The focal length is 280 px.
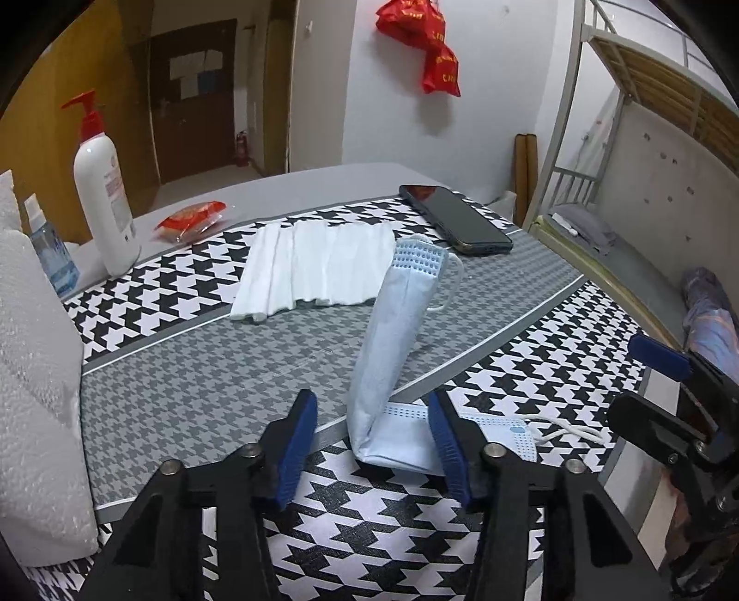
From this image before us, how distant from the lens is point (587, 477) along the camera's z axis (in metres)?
0.055

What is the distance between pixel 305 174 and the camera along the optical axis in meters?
0.393

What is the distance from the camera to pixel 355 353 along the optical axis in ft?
0.558

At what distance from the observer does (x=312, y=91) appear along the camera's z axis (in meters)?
1.127

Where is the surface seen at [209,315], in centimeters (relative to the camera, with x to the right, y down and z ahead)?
(-11.6, -0.5, 18.0)

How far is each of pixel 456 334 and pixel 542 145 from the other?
2337 mm

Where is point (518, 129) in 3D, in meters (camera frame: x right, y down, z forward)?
(1.049, -1.371, 1.489)

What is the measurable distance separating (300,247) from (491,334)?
16.8 cm

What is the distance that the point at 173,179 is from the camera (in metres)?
2.559

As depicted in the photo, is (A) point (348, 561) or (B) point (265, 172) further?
(B) point (265, 172)

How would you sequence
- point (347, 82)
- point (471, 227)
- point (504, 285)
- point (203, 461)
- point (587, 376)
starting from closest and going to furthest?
1. point (203, 461)
2. point (587, 376)
3. point (504, 285)
4. point (471, 227)
5. point (347, 82)

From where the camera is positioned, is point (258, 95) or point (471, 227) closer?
point (471, 227)

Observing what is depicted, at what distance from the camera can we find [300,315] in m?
0.185

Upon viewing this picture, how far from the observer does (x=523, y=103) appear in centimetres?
132.8

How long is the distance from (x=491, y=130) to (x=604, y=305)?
1.747 metres

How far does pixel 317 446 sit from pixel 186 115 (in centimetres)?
379.8

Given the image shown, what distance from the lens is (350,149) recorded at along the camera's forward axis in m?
1.118

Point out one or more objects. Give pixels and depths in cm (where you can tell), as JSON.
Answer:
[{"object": "white pump bottle", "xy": [104, 194]}, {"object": "blue face mask", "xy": [393, 333], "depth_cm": 10.5}, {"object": "small blue spray bottle", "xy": [51, 254]}, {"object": "red snack packet", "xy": [192, 221], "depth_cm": 23.1}, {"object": "black smartphone", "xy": [455, 217], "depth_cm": 29.6}, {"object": "white foam block", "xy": [33, 370]}]
